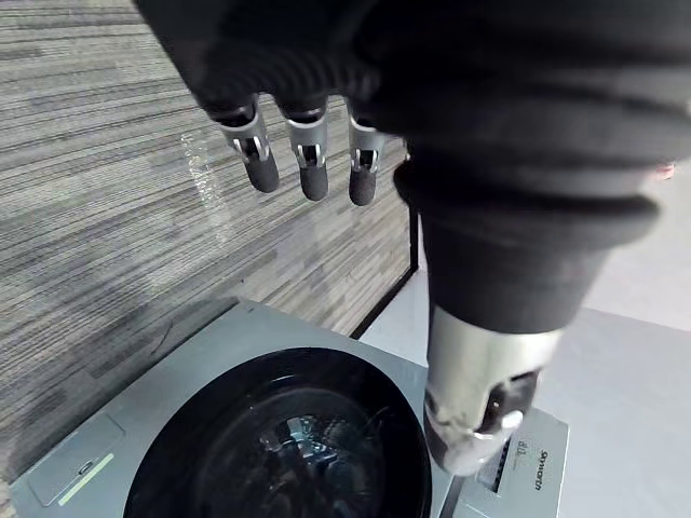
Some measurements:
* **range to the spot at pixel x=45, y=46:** 48 cm.
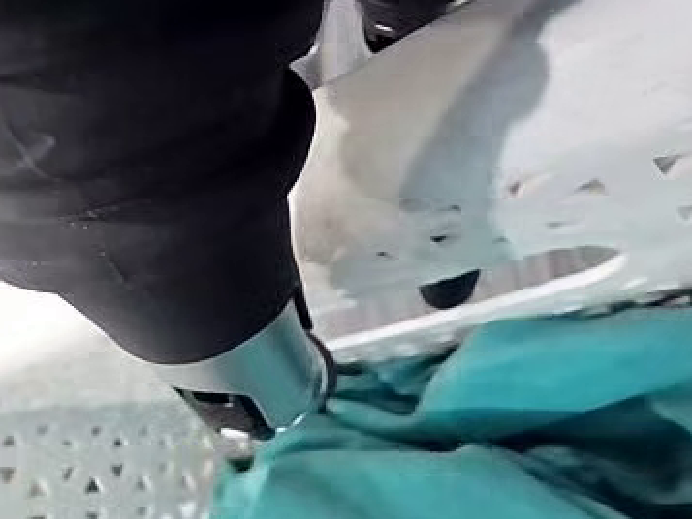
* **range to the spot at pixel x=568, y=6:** 8 cm.
